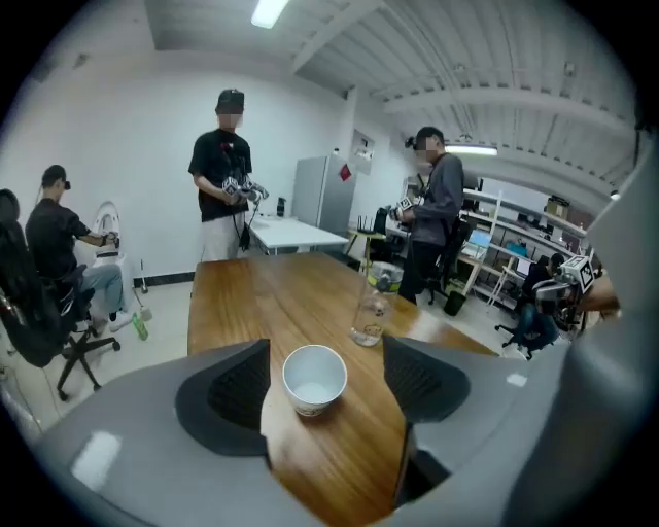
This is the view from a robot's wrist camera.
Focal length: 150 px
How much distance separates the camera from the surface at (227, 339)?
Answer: 0.25 m
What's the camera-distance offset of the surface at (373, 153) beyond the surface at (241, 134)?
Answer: 0.87 m
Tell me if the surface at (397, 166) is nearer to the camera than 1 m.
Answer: no
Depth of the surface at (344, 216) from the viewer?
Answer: 1.78 m
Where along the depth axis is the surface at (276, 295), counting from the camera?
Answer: 0.42 m
